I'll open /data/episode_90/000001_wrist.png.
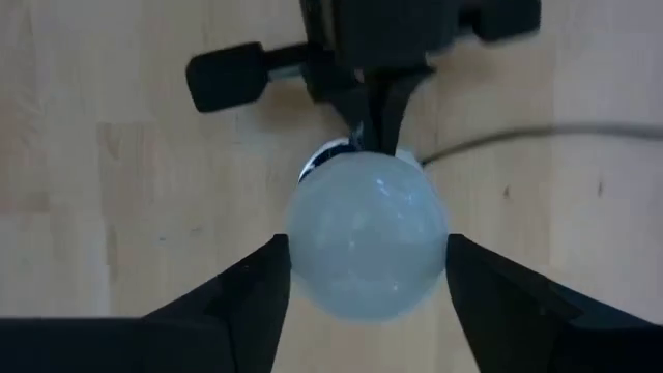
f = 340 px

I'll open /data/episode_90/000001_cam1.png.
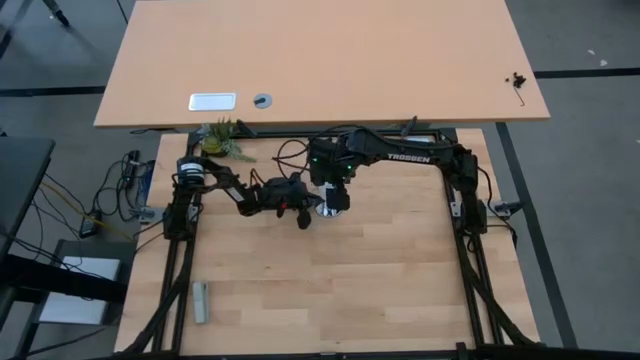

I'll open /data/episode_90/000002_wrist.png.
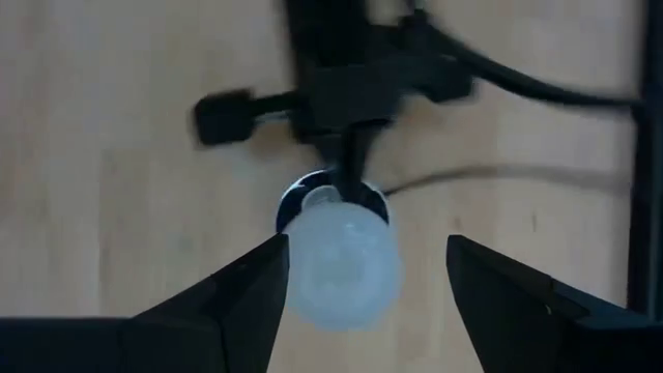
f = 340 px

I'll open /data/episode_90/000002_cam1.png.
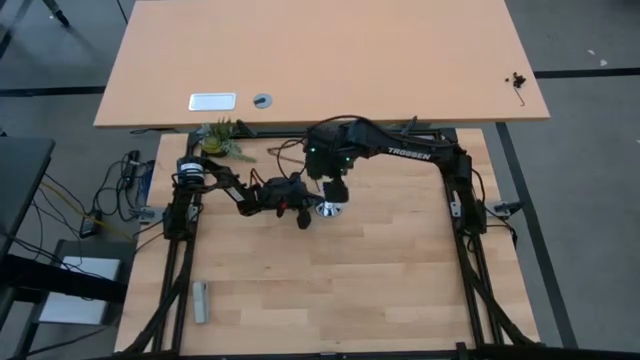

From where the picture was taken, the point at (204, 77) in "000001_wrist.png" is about 0.17 m away.
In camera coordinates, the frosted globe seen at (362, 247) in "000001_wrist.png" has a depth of 0.10 m.
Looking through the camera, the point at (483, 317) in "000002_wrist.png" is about 0.08 m away.
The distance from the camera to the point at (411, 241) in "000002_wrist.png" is 0.30 m.
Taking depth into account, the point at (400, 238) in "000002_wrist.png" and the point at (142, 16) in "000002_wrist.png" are 0.30 m apart.
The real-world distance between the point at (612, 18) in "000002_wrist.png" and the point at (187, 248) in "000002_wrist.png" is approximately 0.43 m.
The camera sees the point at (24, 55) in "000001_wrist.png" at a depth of 0.25 m.
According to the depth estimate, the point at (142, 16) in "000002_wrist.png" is 0.29 m from the camera.
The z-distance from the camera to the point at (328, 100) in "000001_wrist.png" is 0.18 m.
